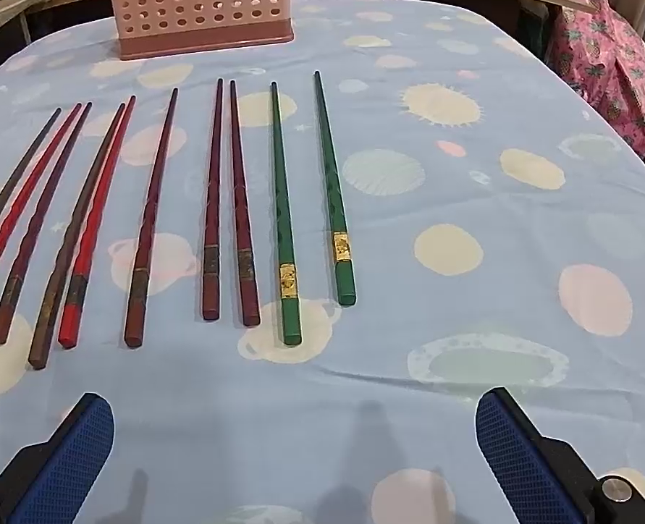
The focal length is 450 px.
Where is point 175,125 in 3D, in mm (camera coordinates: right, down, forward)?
(-104, -98, 300)

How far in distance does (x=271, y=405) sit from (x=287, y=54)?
13.29 inches

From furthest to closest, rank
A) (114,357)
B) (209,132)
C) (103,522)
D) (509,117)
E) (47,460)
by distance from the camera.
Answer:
(509,117) > (209,132) > (114,357) > (103,522) > (47,460)

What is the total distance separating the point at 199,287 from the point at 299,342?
0.055 meters

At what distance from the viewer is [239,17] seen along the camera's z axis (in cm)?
39.6

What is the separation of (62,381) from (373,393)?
13.0 centimetres

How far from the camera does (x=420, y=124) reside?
0.303 m

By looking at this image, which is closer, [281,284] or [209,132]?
[281,284]

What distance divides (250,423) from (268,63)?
32.2 centimetres

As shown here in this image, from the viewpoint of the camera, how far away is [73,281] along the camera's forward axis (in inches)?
7.65

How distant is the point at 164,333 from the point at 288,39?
1.165ft

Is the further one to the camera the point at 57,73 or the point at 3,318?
the point at 57,73

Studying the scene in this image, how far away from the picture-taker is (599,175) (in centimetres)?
27.6

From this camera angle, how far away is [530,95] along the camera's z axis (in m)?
0.356

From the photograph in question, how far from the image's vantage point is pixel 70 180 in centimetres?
25.8

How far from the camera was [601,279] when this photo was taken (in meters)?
0.209

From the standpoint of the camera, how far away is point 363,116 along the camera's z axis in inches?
12.10

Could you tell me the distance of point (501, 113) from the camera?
32.4 centimetres

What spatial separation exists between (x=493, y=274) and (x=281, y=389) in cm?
11.6

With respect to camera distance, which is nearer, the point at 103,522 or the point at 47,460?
the point at 47,460

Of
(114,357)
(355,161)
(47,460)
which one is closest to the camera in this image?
(47,460)

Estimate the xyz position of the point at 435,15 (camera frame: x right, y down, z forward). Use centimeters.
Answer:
(15.6, -33.1, 52.7)

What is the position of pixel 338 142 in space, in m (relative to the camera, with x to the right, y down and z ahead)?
(0.011, -0.077, 0.284)
